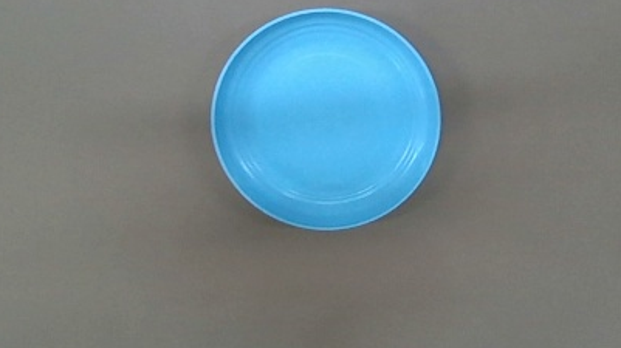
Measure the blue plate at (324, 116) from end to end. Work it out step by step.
Actual span ~ 19.6 cm
Edges: (211, 119), (439, 119)
Span in pixels = 439 - 211 = 228 px
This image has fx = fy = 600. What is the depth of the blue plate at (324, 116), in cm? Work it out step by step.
Distance from the camera = focal length * actual span / span in pixels = 600 * 19.6 / 228 = 51.6 cm
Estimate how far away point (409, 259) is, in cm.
57.8
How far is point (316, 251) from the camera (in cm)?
57.6
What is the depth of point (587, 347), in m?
0.61
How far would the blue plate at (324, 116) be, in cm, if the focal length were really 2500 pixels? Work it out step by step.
Distance from the camera = focal length * actual span / span in pixels = 2500 * 19.6 / 228 = 214.9 cm
